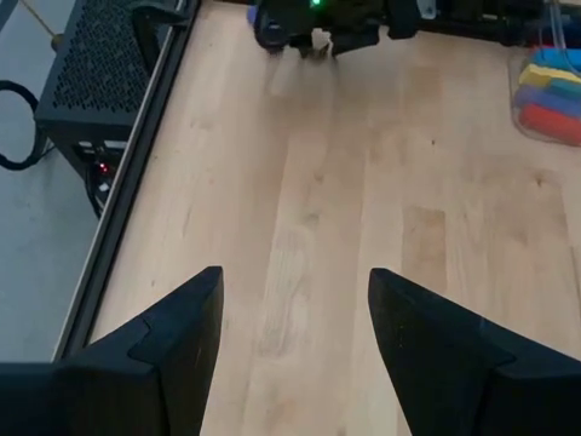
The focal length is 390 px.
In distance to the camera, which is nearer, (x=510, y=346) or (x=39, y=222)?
(x=510, y=346)

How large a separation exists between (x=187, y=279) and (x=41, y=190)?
121.6cm

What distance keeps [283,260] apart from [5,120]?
1466mm

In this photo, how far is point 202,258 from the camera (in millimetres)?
411

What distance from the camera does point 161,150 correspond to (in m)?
0.458

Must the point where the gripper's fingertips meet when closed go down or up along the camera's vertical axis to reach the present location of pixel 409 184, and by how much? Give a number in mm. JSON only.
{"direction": "up", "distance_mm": 59}

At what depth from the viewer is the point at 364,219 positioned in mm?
448

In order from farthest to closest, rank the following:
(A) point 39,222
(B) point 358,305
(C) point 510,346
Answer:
1. (A) point 39,222
2. (B) point 358,305
3. (C) point 510,346

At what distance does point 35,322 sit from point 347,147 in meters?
1.158

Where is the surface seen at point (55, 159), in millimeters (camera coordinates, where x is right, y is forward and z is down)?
(-865, 1377, -216)

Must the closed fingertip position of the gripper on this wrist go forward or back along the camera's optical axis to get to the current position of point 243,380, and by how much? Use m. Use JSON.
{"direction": "forward", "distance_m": 0.257}

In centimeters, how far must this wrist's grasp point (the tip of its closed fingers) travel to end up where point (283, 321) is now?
29.6

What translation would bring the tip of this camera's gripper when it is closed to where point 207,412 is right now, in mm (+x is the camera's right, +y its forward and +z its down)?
(-79, 243, 159)

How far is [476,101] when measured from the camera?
1.744 ft

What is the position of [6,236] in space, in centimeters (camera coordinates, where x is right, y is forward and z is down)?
(-95.8, 124.8, 6.3)

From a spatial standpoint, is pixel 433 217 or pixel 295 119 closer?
pixel 433 217

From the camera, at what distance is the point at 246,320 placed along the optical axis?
0.390 meters

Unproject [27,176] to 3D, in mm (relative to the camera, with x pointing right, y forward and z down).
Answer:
(-949, 1341, -151)

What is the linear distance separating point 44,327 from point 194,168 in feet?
3.367

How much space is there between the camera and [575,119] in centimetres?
51.1

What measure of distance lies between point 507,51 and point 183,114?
461 millimetres

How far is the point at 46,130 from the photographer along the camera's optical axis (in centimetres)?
82.0

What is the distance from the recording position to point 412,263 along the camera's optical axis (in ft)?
1.418

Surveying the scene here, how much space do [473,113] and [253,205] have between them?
1.031 feet

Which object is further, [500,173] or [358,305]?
[500,173]

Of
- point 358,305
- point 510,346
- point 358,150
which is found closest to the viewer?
point 510,346

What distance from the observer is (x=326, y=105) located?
507 millimetres
